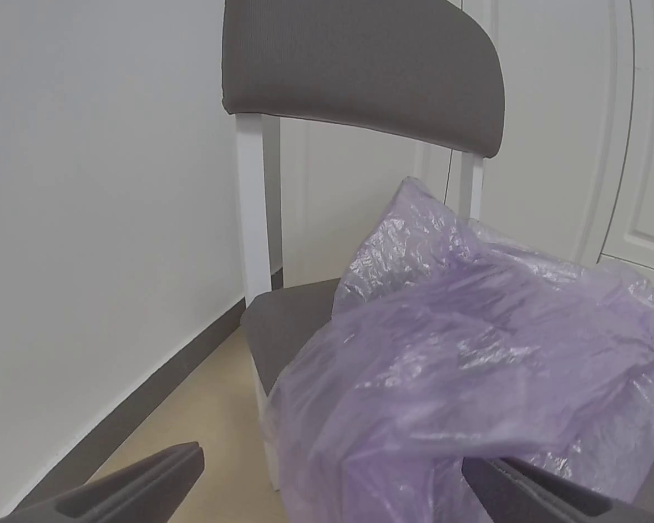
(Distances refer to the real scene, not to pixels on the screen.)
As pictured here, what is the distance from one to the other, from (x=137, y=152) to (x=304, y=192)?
395 millimetres

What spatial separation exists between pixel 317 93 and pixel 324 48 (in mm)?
44

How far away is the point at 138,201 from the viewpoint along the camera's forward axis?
22.49 inches

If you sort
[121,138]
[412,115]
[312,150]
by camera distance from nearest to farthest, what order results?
[412,115], [121,138], [312,150]

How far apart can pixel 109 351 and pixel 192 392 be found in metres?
0.258

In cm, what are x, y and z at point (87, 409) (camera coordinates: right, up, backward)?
(-50.5, -28.7, -43.8)

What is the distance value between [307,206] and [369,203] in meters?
0.154

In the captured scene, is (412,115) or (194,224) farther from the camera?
(194,224)

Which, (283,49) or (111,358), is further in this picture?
(111,358)

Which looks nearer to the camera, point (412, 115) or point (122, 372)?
point (412, 115)

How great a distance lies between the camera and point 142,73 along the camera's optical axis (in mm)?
514

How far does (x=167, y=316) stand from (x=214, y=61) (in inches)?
27.98

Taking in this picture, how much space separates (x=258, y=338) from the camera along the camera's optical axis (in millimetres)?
229

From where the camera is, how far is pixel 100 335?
488 mm

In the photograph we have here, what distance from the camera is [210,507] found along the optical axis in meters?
0.392

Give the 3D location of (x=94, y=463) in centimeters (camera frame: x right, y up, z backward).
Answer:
(-51.1, -41.3, -41.6)

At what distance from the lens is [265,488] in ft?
1.451

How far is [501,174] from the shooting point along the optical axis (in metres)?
0.559

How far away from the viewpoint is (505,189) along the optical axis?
1.857ft

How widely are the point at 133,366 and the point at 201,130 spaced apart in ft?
2.054

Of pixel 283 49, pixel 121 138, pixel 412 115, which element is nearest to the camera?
pixel 283 49

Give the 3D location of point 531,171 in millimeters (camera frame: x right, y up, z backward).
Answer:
(434, 206, -534)

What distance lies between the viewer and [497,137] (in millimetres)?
381
